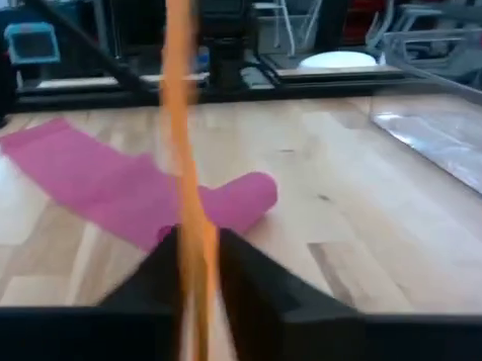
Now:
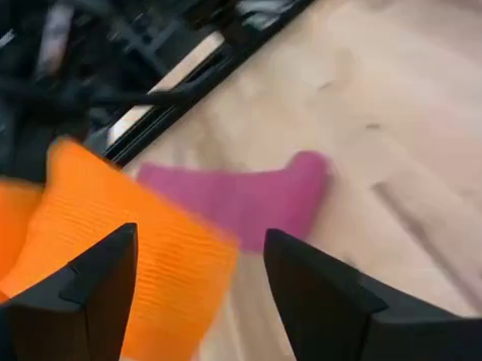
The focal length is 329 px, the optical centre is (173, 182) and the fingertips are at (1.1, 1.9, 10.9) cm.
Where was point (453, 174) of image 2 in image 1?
[391, 264]
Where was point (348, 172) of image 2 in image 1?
[288, 222]
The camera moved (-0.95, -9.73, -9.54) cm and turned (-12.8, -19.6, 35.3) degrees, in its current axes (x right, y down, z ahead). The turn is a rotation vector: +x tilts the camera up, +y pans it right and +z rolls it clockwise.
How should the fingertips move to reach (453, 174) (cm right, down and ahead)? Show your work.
In image 1: (391, 264)
Lens distortion: small
Without the rotation = (391, 264) rotated by (12.8, 19.6, -35.3) degrees = (599, -33)
Parallax in y = -33 - 174 = -207 px
Pixels from centre = -33 - 182 = -215 px
Depth = (focal length * move down - pixels from centre * move ahead) / parallax = (329 * (-9.73) - (-215) * (-9.54)) / (-207) = (-3201.17 - 2051.1) / (-207) = -5252.27 / (-207) = 25.4 cm
Right of the camera ~ 21.9 cm
Down from the camera ~ -0.6 cm
Offset = (right, down, depth) - fingertips = (21.9, -0.6, 25.4) - (1.1, 1.9, 10.9) = (20.8, -2.5, 14.5) cm
Is that point where the fingertips would close? no
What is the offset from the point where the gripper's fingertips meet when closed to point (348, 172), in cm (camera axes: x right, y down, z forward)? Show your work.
In image 1: (288, 222)
Lens distortion: small
Without the rotation = (288, 222) rotated by (12.8, 19.6, -35.3) degrees = (413, 21)
Parallax in y = 21 - 172 = -151 px
Pixels from centre = 21 - 182 = -161 px
Depth = (focal length * move down - pixels from centre * move ahead) / parallax = (329 * (-9.73) - (-161) * (-9.54)) / (-151) = (-3201.17 - 1535.94) / (-151) = -4737.11 / (-151) = 31.4 cm
Right of the camera ~ 16.9 cm
Down from the camera ~ -1.0 cm
Offset = (right, down, depth) - fingertips = (16.9, -1.0, 31.4) - (1.1, 1.9, 10.9) = (15.8, -2.9, 20.5) cm
Is that point where the fingertips would close? no
